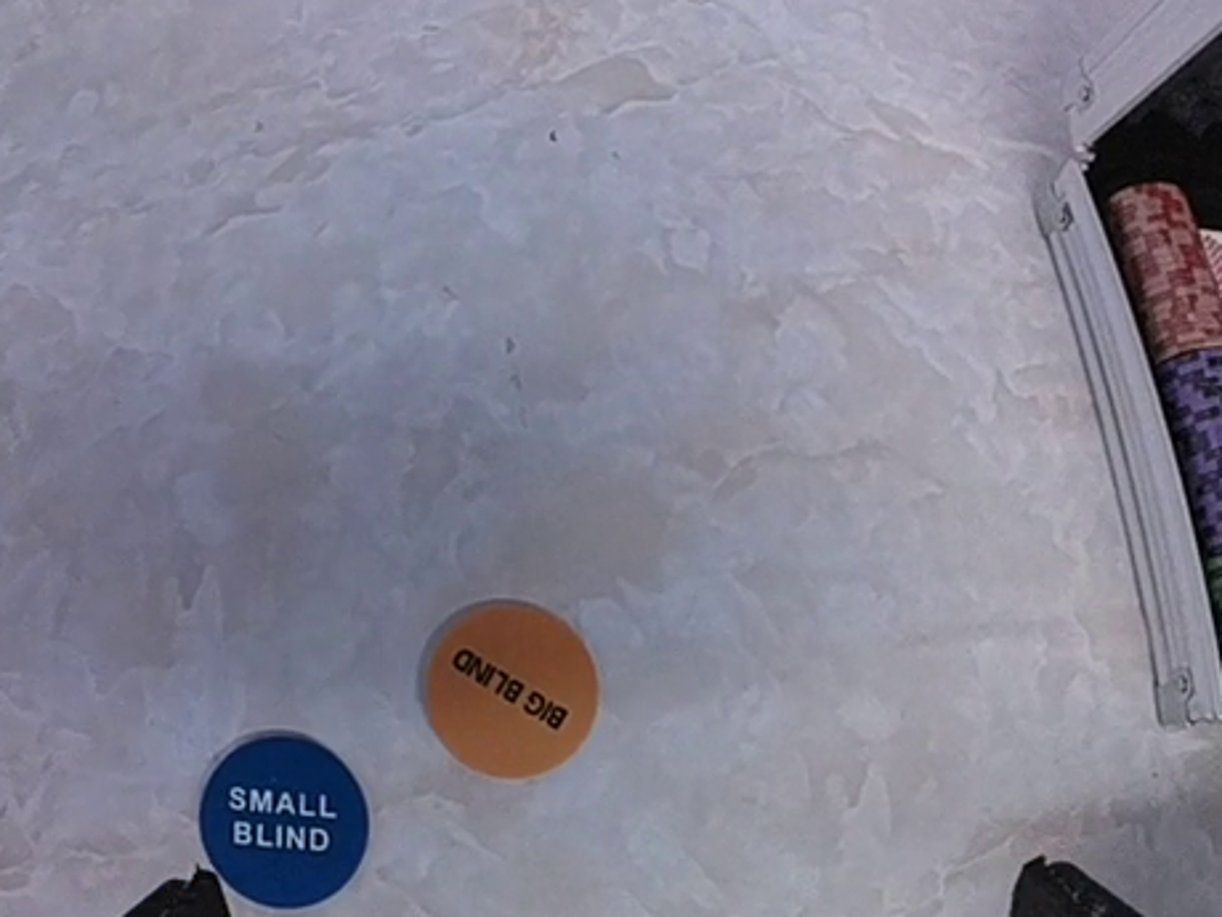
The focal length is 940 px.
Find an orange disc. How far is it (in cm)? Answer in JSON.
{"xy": [511, 676], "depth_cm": 25.8}
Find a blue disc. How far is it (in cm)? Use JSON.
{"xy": [280, 801], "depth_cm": 23.9}
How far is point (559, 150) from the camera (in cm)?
32.2
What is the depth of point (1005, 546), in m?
0.287
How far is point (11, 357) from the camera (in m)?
0.278
